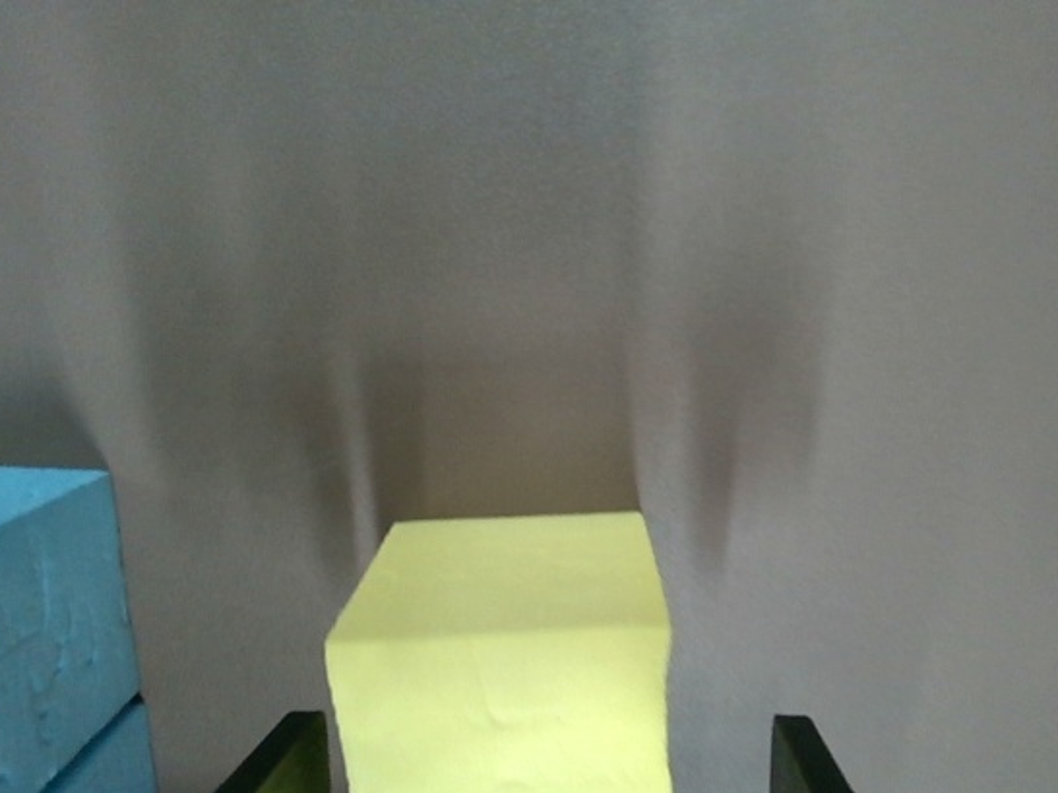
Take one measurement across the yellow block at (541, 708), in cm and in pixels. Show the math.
Real span: about 5.7 cm
Edge pixels: (338, 717), (663, 703)
Span in pixels = sqrt((663 - 338)^2 + (717 - 703)^2) = 325 px
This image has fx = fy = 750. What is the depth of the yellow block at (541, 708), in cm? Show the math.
Distance = focal length * real span / span in pixels = 750 * 5.7 / 325 = 13.2 cm
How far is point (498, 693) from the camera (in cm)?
13.1
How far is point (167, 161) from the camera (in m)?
0.161
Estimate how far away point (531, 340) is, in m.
0.176
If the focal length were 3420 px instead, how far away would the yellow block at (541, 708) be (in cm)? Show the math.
Distance = focal length * real span / span in pixels = 3420 * 5.7 / 325 = 60.0 cm
